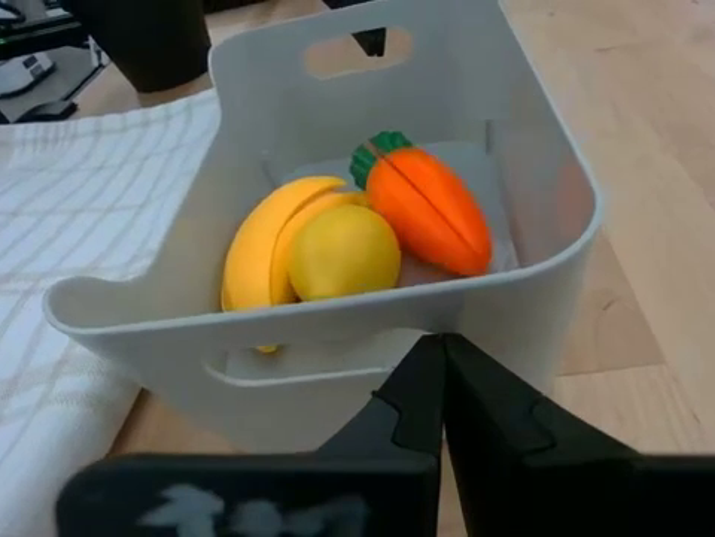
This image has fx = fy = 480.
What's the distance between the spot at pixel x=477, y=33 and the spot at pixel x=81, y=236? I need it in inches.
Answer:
around 8.9 in
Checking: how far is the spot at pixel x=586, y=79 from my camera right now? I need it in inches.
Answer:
around 11.4 in
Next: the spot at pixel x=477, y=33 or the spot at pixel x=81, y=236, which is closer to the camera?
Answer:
the spot at pixel x=477, y=33
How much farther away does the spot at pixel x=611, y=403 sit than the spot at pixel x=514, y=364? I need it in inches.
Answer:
around 1.1 in
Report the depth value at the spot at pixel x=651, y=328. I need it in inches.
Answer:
around 6.4 in
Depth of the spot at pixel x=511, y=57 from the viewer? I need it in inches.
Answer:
around 7.2 in
